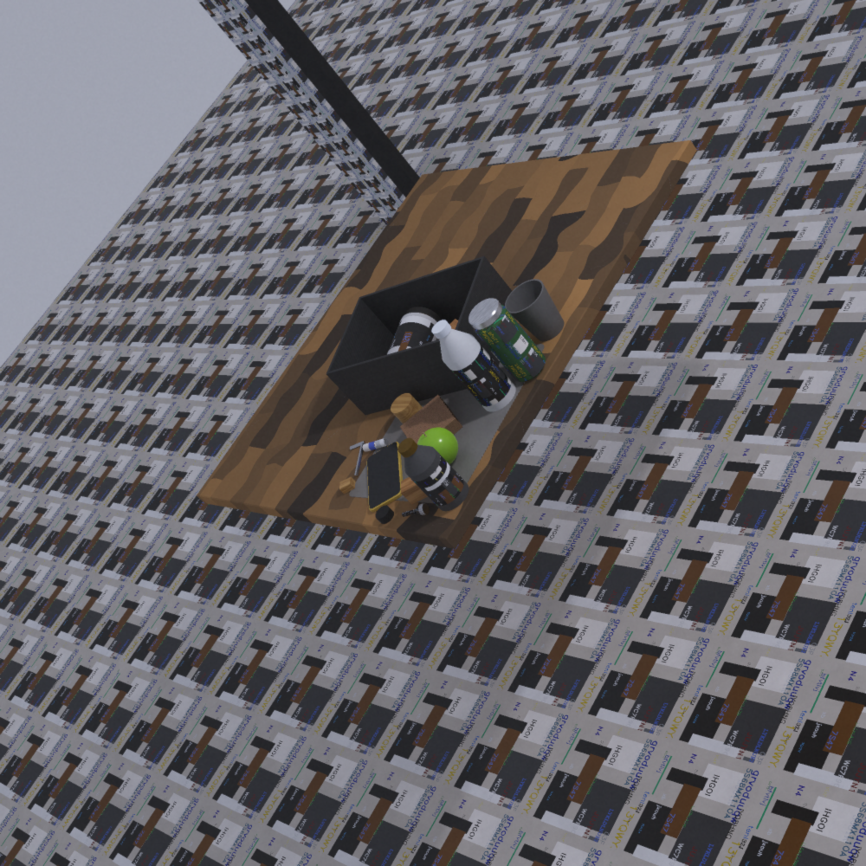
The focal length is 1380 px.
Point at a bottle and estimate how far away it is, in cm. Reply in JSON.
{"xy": [474, 367], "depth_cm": 229.4}
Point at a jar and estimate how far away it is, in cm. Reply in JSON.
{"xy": [507, 339], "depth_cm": 229.2}
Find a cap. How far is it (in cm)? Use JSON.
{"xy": [384, 514], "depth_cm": 232.7}
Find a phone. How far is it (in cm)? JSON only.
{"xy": [384, 476], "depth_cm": 241.3}
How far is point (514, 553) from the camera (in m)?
3.481
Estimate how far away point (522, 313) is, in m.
2.349
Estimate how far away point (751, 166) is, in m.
3.959
